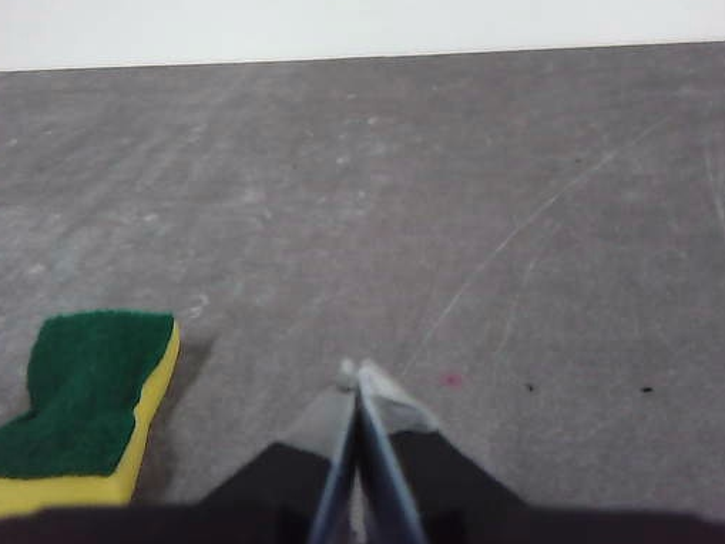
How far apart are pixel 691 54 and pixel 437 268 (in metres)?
0.472

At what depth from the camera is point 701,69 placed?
0.641m

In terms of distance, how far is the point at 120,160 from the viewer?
56.8 cm

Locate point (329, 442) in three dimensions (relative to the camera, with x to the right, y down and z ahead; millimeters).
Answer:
(-5, 25, 96)

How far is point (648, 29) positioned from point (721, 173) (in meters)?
0.319

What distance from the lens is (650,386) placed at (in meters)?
0.306

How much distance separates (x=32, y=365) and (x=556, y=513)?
0.303m

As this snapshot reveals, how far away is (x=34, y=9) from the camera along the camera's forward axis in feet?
2.558

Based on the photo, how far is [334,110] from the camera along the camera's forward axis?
2.060 ft

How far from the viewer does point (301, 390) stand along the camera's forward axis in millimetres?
321

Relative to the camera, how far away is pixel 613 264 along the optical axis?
1.263ft

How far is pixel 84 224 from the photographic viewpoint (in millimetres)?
476

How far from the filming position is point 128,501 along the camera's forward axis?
0.273m

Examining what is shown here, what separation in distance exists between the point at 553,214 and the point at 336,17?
1.414 ft

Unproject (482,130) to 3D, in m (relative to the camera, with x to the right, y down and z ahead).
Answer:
(0.105, -0.124, 0.561)

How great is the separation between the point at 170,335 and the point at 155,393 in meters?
0.029

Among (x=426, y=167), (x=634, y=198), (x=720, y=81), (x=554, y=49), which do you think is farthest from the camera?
(x=554, y=49)

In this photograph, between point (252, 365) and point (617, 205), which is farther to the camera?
point (617, 205)

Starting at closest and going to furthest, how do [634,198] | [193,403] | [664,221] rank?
[193,403]
[664,221]
[634,198]

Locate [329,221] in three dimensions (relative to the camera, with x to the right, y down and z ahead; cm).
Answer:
(-2.3, -3.6, 45.3)

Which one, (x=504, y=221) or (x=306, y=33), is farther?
(x=306, y=33)

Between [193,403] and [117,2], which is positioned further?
[117,2]

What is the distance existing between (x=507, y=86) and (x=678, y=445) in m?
0.451
